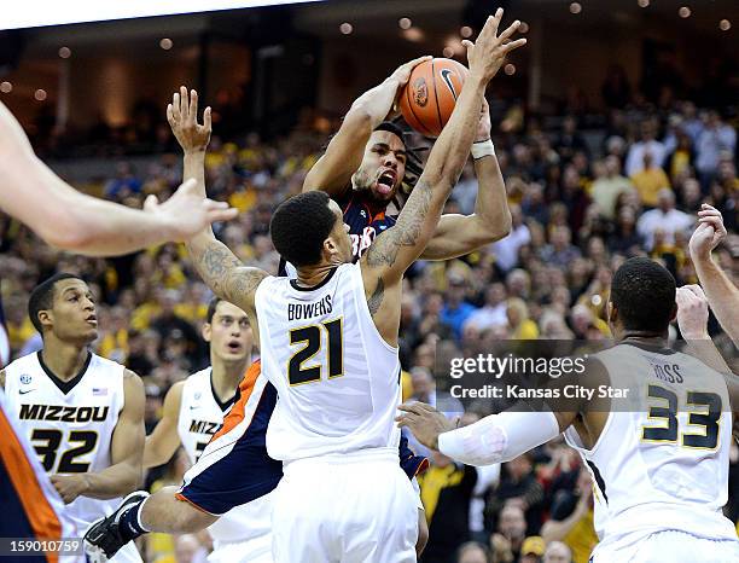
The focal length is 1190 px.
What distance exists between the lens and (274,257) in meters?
14.9

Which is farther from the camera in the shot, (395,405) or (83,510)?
(83,510)

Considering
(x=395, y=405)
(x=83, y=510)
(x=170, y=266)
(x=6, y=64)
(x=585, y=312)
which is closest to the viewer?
(x=395, y=405)

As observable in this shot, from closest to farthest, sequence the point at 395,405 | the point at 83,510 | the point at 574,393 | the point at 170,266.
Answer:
the point at 574,393, the point at 395,405, the point at 83,510, the point at 170,266

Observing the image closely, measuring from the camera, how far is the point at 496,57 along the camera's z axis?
194 inches

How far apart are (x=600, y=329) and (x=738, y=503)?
2.69 m

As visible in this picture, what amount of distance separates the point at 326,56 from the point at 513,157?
352 inches

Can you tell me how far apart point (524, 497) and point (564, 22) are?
15171 millimetres

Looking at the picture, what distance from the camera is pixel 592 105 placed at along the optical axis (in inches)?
882

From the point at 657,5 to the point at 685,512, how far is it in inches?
738

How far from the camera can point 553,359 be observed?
34.7 ft

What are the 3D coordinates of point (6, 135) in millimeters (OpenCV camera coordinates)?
(-949, -381, 3115)

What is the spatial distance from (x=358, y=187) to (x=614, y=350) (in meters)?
1.77

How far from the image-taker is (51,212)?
3082 mm

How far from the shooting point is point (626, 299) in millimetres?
4527

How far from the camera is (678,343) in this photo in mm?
5098

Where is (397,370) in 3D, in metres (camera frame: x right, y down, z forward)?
(0.12, 0.37, 5.01)

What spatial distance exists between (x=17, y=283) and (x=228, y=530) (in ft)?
38.8

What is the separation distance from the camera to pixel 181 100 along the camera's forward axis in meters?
5.57

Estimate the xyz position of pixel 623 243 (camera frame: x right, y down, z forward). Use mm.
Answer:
(2823, -422, 13227)

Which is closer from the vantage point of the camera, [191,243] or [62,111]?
[191,243]

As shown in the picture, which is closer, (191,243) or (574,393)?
(574,393)

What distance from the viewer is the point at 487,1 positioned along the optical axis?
20.2m
